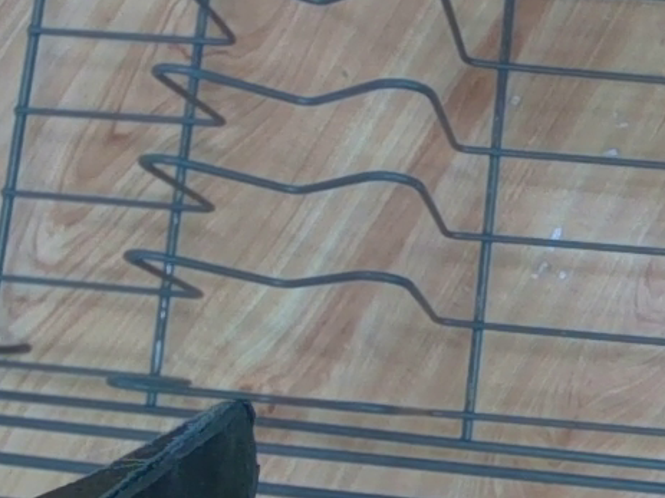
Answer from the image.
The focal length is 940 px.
Prompt: am i right that point [112, 495] is further from camera than point [91, 434]
Format: JSON
Response: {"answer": false}

Prompt: Does point [545, 415] fall at a range of less than 43 centimetres from the camera? Format: JSON
Response: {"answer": true}

Prompt: Check whether the distance from the camera to point [227, 138] exceeds 30 centimetres. Format: JSON
Response: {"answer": true}

Prompt: what is distance of point [193, 135] to the camera
Give it in centimeters. Format: JSON
Response: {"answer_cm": 37.3}

